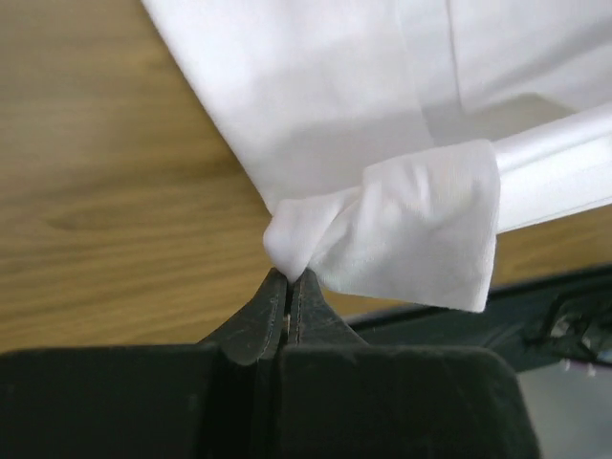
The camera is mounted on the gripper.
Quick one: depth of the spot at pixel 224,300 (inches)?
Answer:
Around 9.5 in
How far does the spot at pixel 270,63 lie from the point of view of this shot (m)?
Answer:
Around 0.166 m
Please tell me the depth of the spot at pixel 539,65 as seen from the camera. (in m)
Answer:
Around 0.197 m
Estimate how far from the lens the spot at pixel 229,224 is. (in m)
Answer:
Around 0.210 m
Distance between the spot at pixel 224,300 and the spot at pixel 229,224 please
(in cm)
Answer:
Around 5.8 cm
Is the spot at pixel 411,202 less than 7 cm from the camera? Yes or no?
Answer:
No
